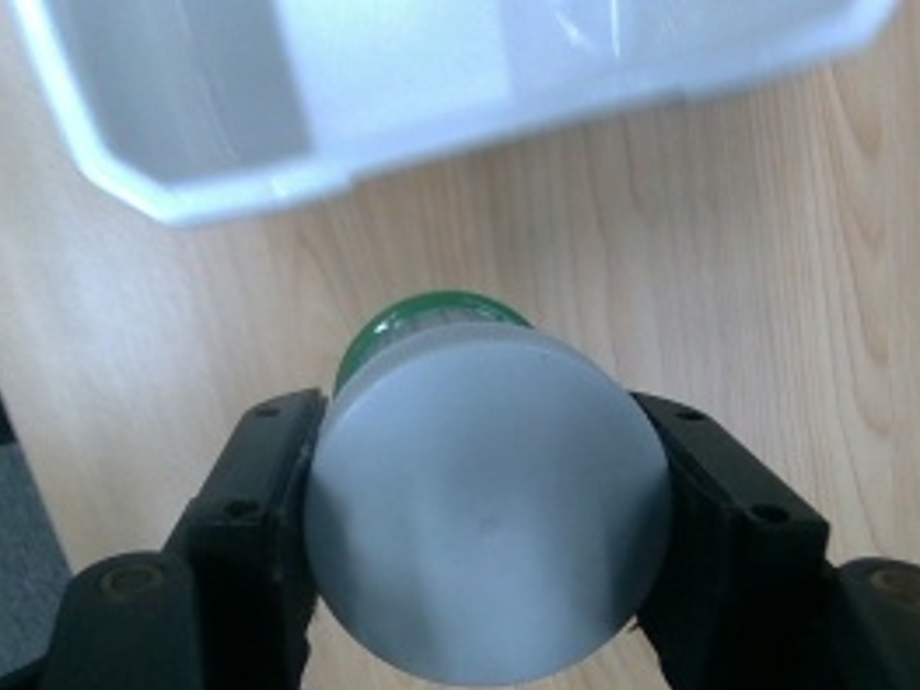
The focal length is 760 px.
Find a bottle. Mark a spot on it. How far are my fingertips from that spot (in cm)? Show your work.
Where the fingertips would meet: pixel (454, 464), depth ~ 11.2 cm
Bottle: pixel (477, 541), depth ~ 8.4 cm
Ahead = object depth - fingertip depth = 8.4 - 11.2 = -2.8 cm
Right of the fingertips ~ 0.0 cm
Down from the fingertips ~ 0.7 cm
Distance = sqrt(ahead**2 + right**2 + down**2) = sqrt((-2.8)**2 + 0.0**2 + 0.7**2) = 2.9 cm
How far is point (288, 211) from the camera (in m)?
0.281
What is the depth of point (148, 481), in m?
0.305
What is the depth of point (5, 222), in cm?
27.3
